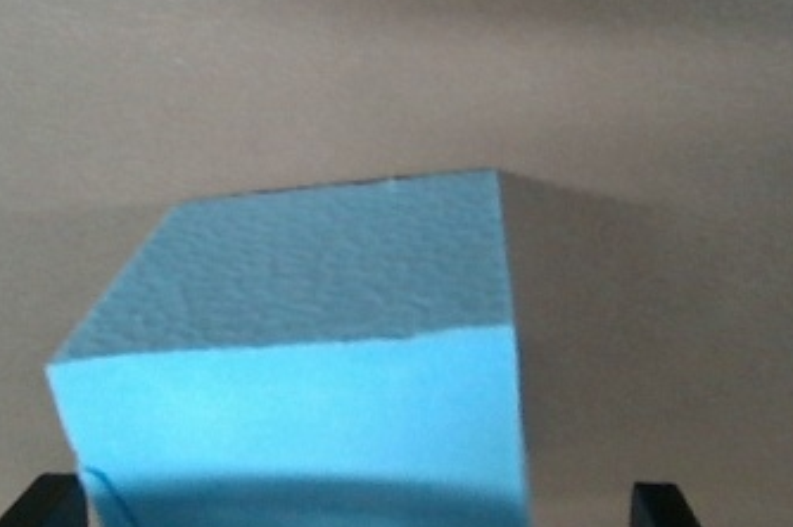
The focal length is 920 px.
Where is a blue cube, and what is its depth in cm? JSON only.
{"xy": [319, 449], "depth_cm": 11.1}
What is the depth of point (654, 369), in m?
0.162
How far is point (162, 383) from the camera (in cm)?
10.9
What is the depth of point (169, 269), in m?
0.131
